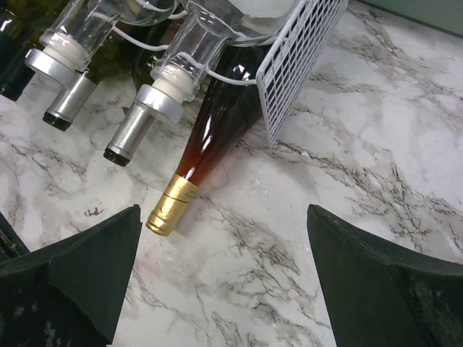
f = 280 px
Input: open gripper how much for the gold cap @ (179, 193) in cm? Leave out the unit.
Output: 2.7
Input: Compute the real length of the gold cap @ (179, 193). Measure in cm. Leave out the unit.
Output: 6.1
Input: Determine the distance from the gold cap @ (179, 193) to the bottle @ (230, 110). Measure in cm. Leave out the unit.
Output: 9.8
